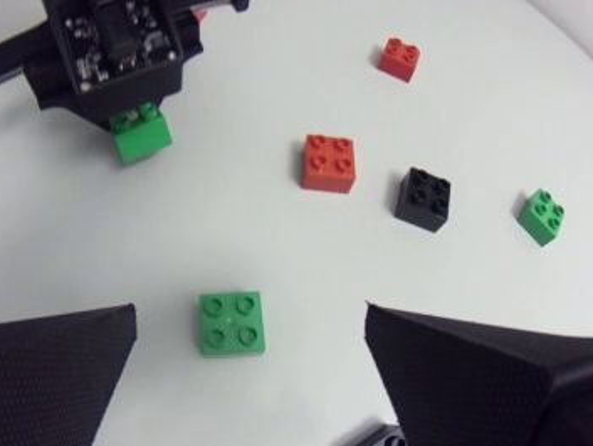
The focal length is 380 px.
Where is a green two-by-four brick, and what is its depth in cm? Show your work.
Position in the image: (138, 125)
Opposite edges: (114, 142), (166, 122)
Span in pixels = √((166 - 114)² + (142 - 122)²) = 56 px
Real span ≈ 3.2 cm
Distance from the camera = focal length × real span / span in pixels = 380 × 3.2 / 56 = 21.7 cm
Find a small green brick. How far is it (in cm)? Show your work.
Position in the image: (230, 310)
Opposite edges: (201, 325), (261, 322)
Span in pixels = √((261 - 201)² + (325 - 322)²) = 60 px
Real span ≈ 3.0 cm
Distance from the camera = focal length × real span / span in pixels = 380 × 3.0 / 60 = 19.0 cm
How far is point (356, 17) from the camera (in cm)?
35.1
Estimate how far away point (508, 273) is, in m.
0.227
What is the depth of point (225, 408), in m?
0.182
